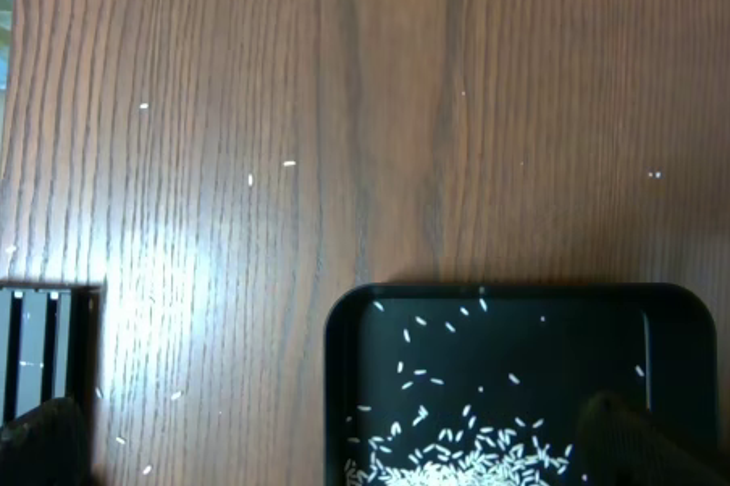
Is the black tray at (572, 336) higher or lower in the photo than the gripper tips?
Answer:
higher
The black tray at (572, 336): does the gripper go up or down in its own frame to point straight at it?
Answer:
down
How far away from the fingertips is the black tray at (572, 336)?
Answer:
0.23 m
